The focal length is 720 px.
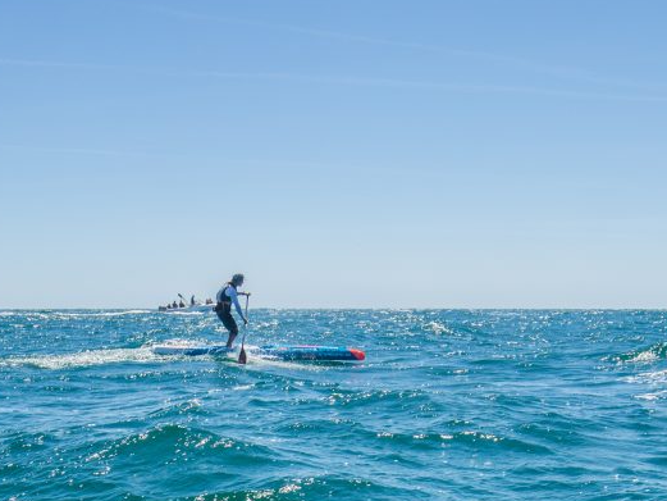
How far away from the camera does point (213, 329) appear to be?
188ft

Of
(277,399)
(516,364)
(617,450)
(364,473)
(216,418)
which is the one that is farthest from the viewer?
(516,364)

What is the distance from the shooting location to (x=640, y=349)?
29.9m

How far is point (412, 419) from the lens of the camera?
13804mm

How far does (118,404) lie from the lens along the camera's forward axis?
1581cm

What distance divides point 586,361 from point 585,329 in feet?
108

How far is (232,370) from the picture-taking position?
21955 millimetres

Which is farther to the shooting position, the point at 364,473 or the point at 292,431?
the point at 292,431

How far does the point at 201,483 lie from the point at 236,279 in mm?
16543

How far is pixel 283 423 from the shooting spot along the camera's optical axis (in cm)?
1331

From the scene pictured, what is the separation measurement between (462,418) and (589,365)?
13.0m

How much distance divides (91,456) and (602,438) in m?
8.46

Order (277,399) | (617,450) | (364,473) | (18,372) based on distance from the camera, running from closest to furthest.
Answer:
(364,473) < (617,450) < (277,399) < (18,372)

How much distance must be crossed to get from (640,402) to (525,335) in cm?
3332

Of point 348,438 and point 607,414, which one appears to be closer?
point 348,438

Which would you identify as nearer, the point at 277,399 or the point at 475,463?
the point at 475,463

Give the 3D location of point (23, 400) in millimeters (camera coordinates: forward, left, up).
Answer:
(16458, 7062, -3420)

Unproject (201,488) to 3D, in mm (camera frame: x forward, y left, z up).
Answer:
(9024, 1659, -3001)

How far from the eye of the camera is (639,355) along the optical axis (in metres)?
27.8

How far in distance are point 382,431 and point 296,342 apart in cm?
2568

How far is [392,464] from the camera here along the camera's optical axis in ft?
34.2

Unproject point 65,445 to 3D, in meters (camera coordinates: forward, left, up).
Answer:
(11.40, 4.23, -3.08)

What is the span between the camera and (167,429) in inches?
465
